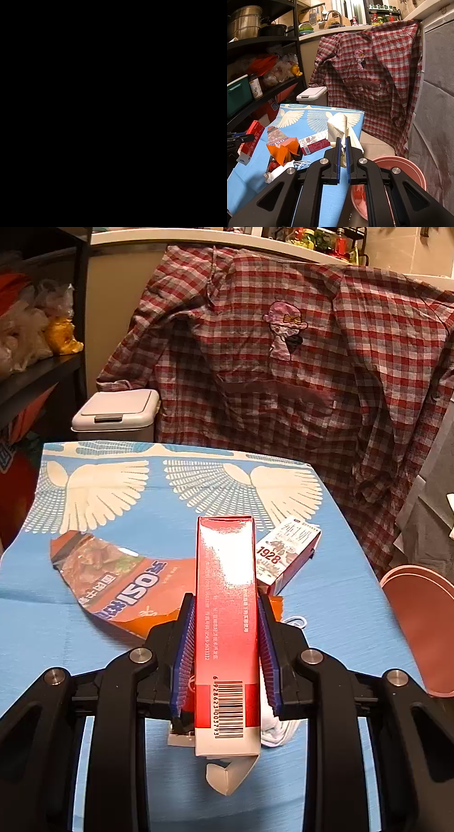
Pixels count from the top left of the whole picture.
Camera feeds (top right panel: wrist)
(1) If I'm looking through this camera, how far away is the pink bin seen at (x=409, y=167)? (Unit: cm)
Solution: Around 29 centimeters.
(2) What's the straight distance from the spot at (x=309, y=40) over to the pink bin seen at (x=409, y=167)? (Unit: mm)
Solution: roughly 1063 millimeters
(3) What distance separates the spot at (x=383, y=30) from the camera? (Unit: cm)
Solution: Somewhere near 40 centimeters.
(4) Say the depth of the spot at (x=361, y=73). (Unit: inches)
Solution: I'd estimate 26 inches.
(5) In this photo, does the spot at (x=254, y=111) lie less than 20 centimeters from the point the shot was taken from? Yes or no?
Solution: No
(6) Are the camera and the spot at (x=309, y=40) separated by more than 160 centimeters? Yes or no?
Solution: No
